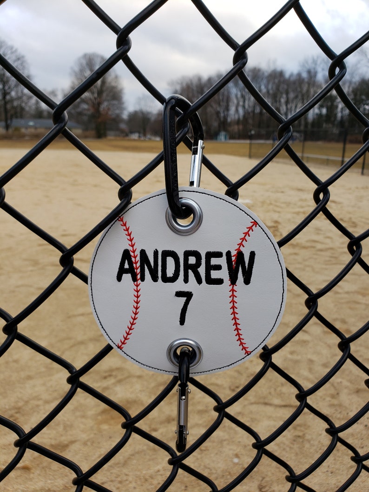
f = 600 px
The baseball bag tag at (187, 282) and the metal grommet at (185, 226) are 3.5 centimetres apart.
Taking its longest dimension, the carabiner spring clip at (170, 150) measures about 6.5 centimetres.
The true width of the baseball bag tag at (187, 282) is 10.8 centimetres.
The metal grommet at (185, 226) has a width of 2.0 centimetres.
